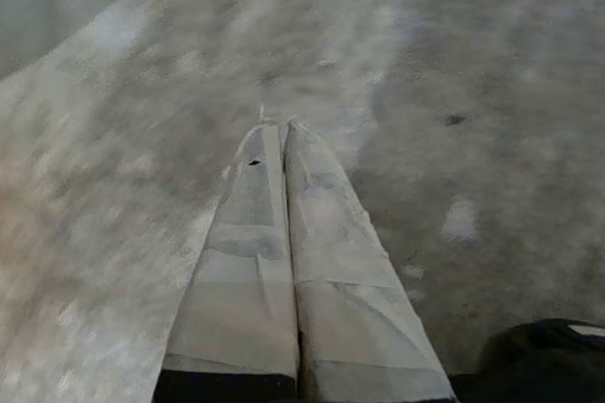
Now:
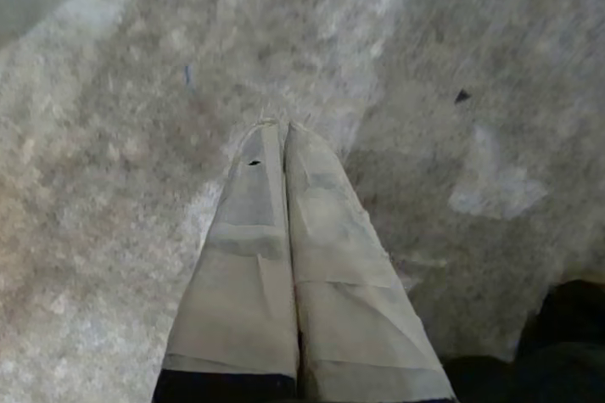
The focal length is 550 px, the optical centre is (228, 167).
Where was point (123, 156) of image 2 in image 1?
[134, 171]
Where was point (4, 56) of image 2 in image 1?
[25, 75]
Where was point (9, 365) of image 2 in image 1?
[14, 377]
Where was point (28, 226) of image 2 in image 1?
[40, 238]
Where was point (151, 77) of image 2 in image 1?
[163, 97]
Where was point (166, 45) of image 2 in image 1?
[178, 68]
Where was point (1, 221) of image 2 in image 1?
[14, 232]
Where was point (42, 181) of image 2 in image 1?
[55, 194]
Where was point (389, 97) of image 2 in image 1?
[387, 119]
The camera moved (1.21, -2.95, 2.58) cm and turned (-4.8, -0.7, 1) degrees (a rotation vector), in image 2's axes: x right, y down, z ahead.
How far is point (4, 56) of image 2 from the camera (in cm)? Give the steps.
Match in image 1: (25, 75)
Lens distortion: small
With the camera's turn undone = (25, 75) rotated by (4.8, 0.7, -1) degrees = (27, 31)
Disparity in y = 31 − 56 = -25 px
Pixels from centre = 31 − 167 = -136 px
Depth = (focal length × move down − pixels from centre × move ahead) ÷ disparity = (550 × (-2.95) − (-136) × 2.58) ÷ (-25) = (-1622.5 − (-350.88)) ÷ (-25) = -1271.62 ÷ (-25) = 50.9 cm
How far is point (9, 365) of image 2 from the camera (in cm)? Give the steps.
Match in image 1: (14, 377)
Lens distortion: small
With the camera's turn undone = (14, 377) rotated by (4.8, 0.7, -1) degrees = (31, 328)
Disparity in y = 328 − 365 = -37 px
Pixels from centre = 328 − 167 = 161 px
Depth = (focal length × move down − pixels from centre × move ahead) ÷ disparity = (550 × (-2.95) − 161 × 2.58) ÷ (-37) = (-1622.5 − 415.38) ÷ (-37) = -2037.88 ÷ (-37) = 55.1 cm
